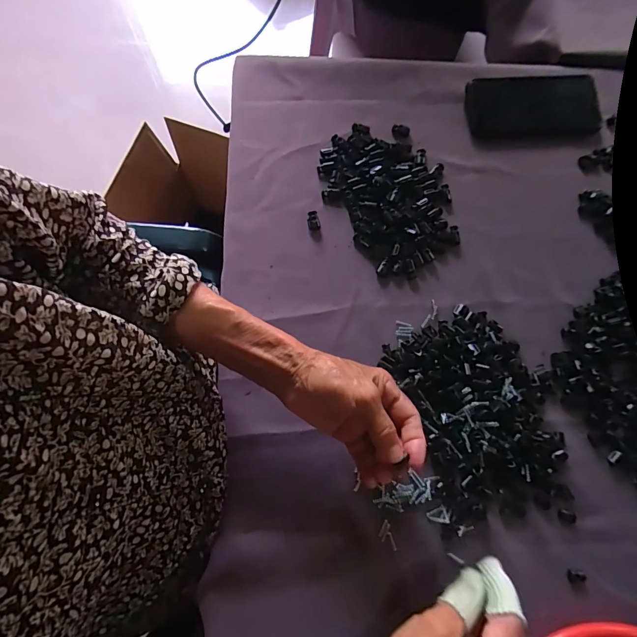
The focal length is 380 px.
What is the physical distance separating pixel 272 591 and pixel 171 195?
780 millimetres

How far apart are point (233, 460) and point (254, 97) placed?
0.411 m

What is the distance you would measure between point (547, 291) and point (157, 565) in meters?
0.458

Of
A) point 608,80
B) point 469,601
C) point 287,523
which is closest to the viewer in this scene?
point 469,601

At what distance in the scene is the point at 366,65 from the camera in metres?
0.467

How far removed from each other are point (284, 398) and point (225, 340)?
6.7 centimetres

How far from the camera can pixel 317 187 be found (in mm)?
429

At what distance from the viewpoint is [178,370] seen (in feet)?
0.970

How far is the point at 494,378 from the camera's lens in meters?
0.364

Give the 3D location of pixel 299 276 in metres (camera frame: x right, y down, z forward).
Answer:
(-0.021, -0.045, 0.406)

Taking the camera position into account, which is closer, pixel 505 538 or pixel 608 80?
pixel 505 538

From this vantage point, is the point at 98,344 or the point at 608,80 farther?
the point at 608,80

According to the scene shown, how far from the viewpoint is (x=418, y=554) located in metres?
0.342

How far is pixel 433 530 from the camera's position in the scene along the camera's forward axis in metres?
0.347

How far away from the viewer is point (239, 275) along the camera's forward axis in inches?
15.89

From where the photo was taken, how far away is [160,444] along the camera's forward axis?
0.985ft

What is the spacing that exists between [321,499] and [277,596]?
88 mm

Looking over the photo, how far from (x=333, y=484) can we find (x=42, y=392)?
0.250 metres

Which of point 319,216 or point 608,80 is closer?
point 319,216

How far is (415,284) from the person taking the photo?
40.6 cm

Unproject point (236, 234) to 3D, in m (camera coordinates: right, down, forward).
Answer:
(-0.090, -0.092, 0.416)

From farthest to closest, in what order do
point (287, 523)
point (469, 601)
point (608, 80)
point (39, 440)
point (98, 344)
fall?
point (608, 80), point (287, 523), point (469, 601), point (98, 344), point (39, 440)

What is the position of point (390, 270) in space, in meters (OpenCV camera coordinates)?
(0.078, -0.051, 0.407)
